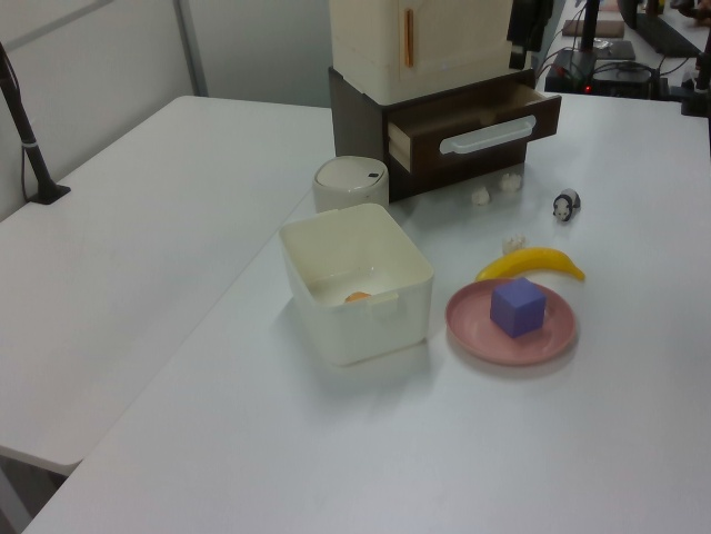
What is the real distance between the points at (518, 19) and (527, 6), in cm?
2.0
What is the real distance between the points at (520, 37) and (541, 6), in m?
0.059
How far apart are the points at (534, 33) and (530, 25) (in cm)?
9.4
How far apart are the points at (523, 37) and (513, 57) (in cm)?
4.2
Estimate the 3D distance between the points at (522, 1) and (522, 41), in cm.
5.2
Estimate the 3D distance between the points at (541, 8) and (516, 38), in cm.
6.0
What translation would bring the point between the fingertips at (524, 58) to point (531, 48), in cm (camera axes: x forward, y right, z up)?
3.1, 1.8, 2.5
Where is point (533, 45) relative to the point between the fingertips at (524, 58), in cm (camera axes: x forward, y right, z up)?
2.6, 2.0, 2.9
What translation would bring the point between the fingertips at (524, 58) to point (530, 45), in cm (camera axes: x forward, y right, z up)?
2.9, 1.6, 3.0
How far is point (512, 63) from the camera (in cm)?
98.0
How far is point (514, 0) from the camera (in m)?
0.922
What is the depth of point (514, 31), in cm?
96.1
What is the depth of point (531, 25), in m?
0.953
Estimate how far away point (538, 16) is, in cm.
95.2
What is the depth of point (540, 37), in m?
1.040
